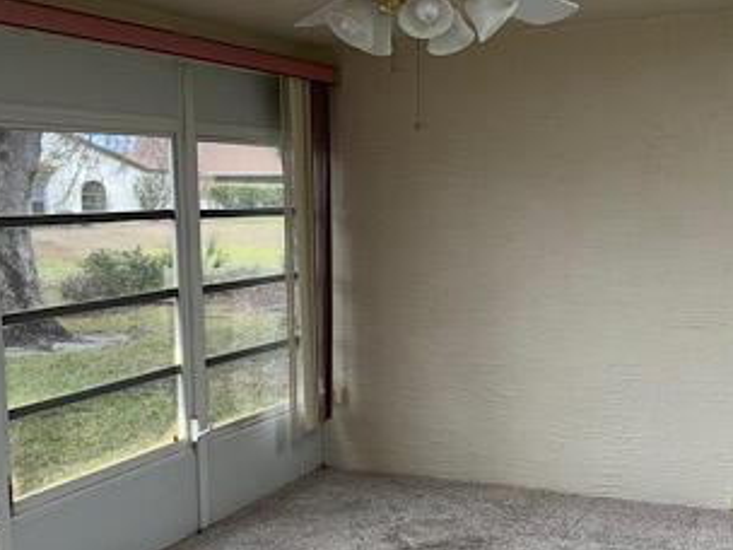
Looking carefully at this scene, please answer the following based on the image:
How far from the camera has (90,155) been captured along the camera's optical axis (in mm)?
4467

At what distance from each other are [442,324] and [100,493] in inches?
89.6

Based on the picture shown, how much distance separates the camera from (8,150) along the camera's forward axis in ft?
13.3

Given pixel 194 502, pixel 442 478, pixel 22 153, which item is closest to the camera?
pixel 22 153

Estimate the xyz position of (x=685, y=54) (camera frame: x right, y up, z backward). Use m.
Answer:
(1.60, 1.10, -5.21)

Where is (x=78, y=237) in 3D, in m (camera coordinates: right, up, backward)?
(-1.23, 0.15, -4.40)

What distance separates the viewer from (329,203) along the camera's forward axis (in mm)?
6018

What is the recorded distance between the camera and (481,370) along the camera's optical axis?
580 centimetres

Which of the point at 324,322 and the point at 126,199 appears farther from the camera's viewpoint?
the point at 324,322

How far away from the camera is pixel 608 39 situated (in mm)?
5355

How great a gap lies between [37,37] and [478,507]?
316 centimetres

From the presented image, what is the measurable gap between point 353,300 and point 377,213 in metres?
0.54

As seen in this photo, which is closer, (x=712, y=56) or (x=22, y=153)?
(x=22, y=153)

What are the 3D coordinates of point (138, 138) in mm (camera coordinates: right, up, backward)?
(-1040, 615, -4734)

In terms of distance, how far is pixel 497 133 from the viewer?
564cm

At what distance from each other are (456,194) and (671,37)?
1374 millimetres

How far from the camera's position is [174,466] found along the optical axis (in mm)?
4910

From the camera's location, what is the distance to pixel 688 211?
5.26m

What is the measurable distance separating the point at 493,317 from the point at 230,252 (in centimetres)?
151

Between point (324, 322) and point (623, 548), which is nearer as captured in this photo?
point (623, 548)

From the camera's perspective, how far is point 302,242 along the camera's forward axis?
5865mm

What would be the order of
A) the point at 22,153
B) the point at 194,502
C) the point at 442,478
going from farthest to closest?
the point at 442,478 > the point at 194,502 > the point at 22,153

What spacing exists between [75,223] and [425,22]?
2.32 metres
